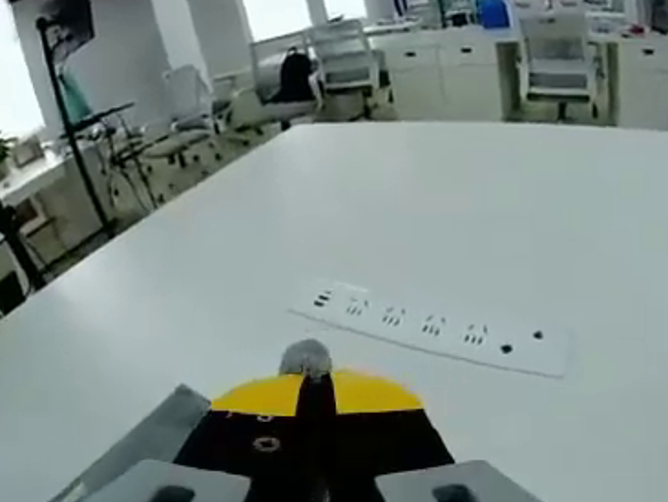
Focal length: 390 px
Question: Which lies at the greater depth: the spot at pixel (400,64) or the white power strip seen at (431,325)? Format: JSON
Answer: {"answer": "spot at pixel (400,64)"}

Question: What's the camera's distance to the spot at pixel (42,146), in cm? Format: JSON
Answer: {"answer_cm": 228}

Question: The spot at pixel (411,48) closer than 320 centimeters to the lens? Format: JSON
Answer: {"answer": true}

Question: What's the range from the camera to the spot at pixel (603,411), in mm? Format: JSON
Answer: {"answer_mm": 227}

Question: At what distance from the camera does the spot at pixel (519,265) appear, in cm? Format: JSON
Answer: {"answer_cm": 39}

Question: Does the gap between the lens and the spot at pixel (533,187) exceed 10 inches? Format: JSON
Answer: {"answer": true}

